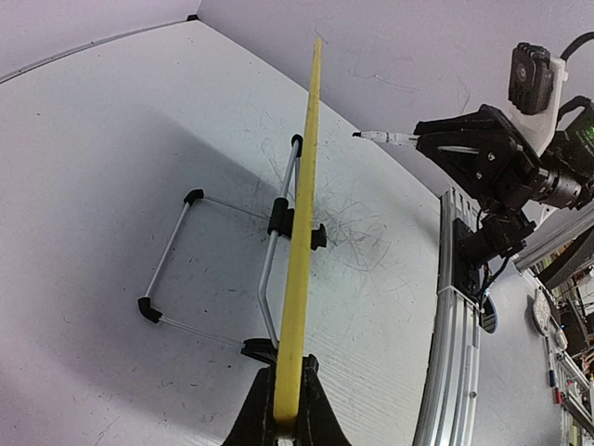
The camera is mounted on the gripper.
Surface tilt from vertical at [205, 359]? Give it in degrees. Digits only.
90
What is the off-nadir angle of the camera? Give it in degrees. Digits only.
46
